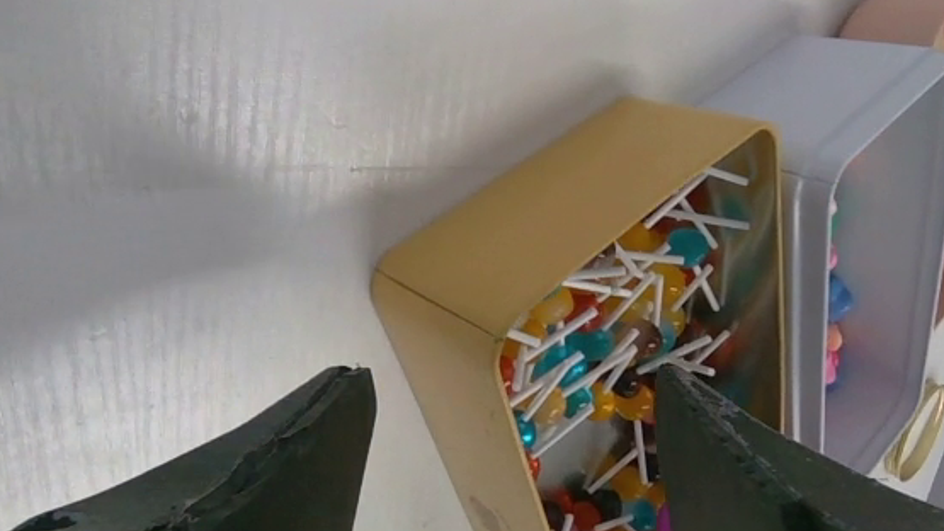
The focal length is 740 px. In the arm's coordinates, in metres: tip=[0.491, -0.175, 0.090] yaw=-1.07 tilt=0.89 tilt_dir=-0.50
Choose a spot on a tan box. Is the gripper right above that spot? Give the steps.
Tan box: at (463, 276)
Where the gripper would land: (340, 292)
Offset right in the picture: about 0.014 m
Offset up in the picture: about 0.009 m
Picture right, in the arm's axes = (cos(yaw), sin(yaw)) = (cos(-1.07), sin(-1.07)) = (0.480, -0.877)
Picture up, in the arm's axes = (-sin(yaw), cos(yaw)) = (0.877, 0.480)
Move = offset right * picture right + offset up * picture up = 0.014 * (0.480, -0.877) + 0.009 * (0.877, 0.480) = (0.015, -0.008) m
Target = tip + move = (0.491, -0.175) + (0.015, -0.008) = (0.506, -0.183) m
Length of the move = sqrt(0.015^2 + (-0.008)^2) = 0.017 m
Lined up (within 0.02 m)? 0.017 < 0.02, so yes
